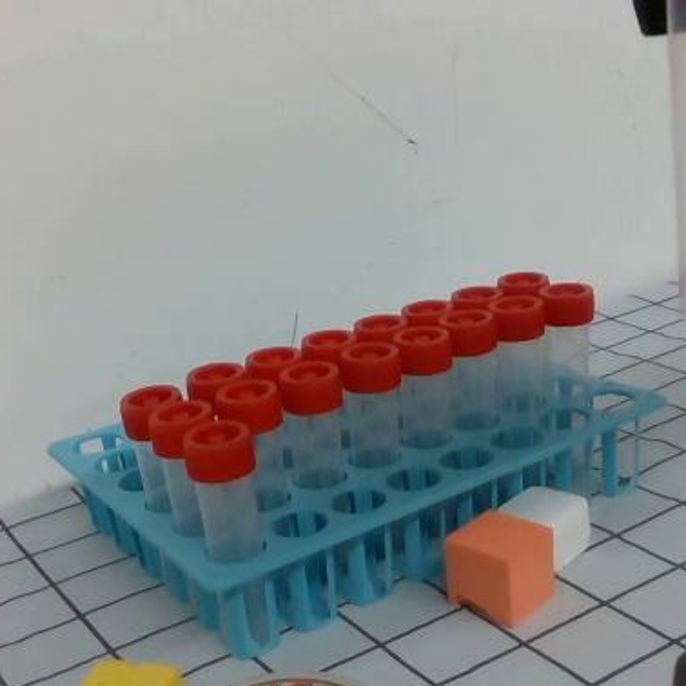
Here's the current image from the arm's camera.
Suppose the red cap at column 218, row 445 gets flicked horizontally so it leaves the picture as soon as possible. Does it go right or left?
(A) right (B) left
Answer:
(B) left
Suppose the test tube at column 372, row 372 is pushed on its left side, camera view. Does it slide toward the red cap at column 218, row 445?
(A) no (B) yes
Answer:
(A) no
